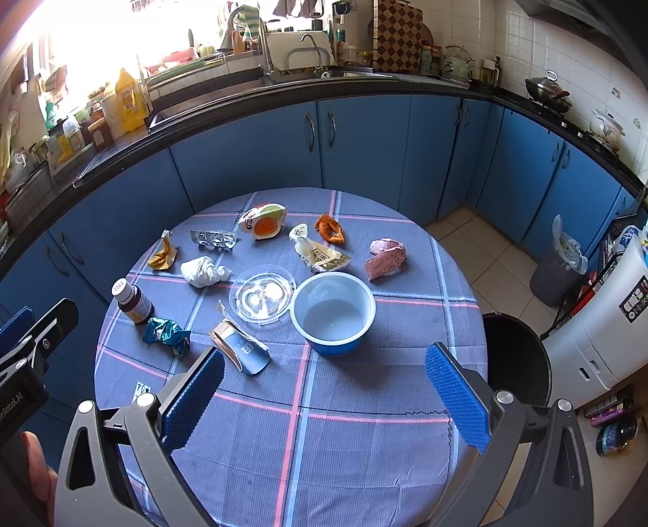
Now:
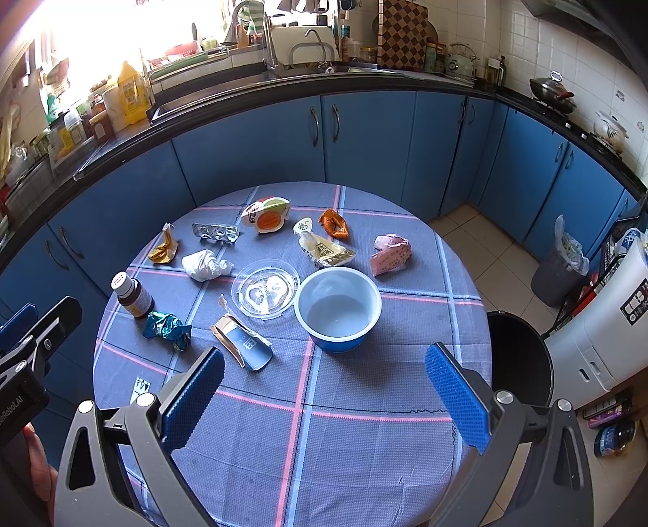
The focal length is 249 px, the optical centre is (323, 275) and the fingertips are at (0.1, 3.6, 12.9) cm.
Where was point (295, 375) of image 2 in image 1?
[291, 379]
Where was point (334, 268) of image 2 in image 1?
[329, 273]
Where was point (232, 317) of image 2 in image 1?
[230, 322]
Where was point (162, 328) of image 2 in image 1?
[162, 333]
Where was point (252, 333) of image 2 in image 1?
[249, 337]
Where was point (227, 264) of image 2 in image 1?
[225, 270]
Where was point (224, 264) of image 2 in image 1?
[222, 271]
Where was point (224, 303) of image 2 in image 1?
[222, 308]
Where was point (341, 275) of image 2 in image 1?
[336, 280]
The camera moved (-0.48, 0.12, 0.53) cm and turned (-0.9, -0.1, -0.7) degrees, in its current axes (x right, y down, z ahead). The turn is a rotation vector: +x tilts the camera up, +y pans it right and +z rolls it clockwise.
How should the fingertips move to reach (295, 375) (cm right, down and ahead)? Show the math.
Match in image 1: (291, 379)
Lens distortion: small
Corrected for the turn = (291, 379) rotated by (0.9, 0.1, 0.7) degrees = (290, 374)
Disparity in x = 290 - 295 = -5 px, too small to triangulate
Depth by eye ~ 24.3 cm
Right of the camera ~ -3.0 cm
Down from the camera ~ 10.4 cm
Offset = (right, down, depth) - fingertips = (-3.0, 10.4, 24.3) - (0.1, 3.6, 12.9) = (-3.1, 6.8, 11.4) cm
Would the fingertips close on that exact spot? no
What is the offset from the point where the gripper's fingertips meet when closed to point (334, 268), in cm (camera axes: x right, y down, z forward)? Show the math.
Match in image 1: (329, 273)
Lens distortion: small
Corrected for the turn = (329, 273) rotated by (0.9, 0.1, 0.7) degrees = (329, 269)
Disparity in x = 329 - 334 = -5 px, too small to triangulate
Depth by eye ~ 26.4 cm
Right of the camera = (x - centre x) * depth / focal length = (334 - 323) * 26.4 / 249 = 1.2 cm
Down from the camera = (y - centre y) * depth / focal length = (268 - 275) * 26.4 / 249 = -0.7 cm
Offset = (right, down, depth) - fingertips = (1.2, -0.7, 26.4) - (0.1, 3.6, 12.9) = (1.1, -4.3, 13.5) cm
Would the fingertips close on that exact spot? no
